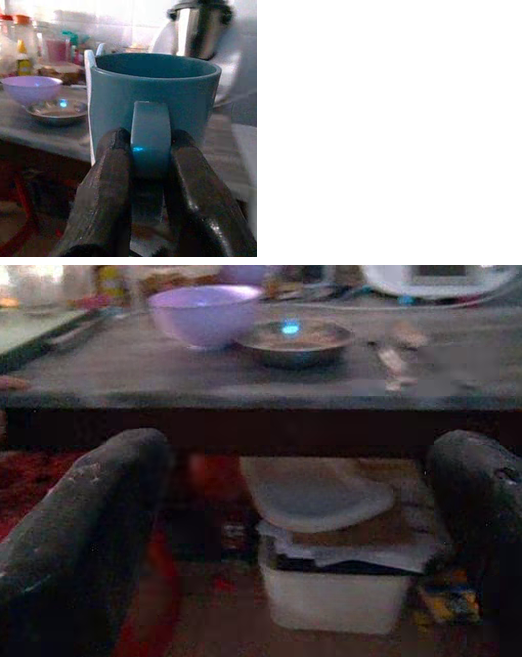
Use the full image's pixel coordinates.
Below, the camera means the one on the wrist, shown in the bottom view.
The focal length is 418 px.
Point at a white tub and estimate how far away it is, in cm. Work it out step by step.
Location: (337, 576)
Edge pixels: (264, 579), (399, 615)
Apparent size = sqrt((399 - 264)**2 + (615 - 579)**2) = 140 px
True size ~ 28.0 cm
Distance = focal length * true size / apparent size = 418 * 28.0 / 140 = 83.6 cm
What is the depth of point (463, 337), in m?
0.525
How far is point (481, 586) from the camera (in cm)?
7.7
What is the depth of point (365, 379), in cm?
40.9
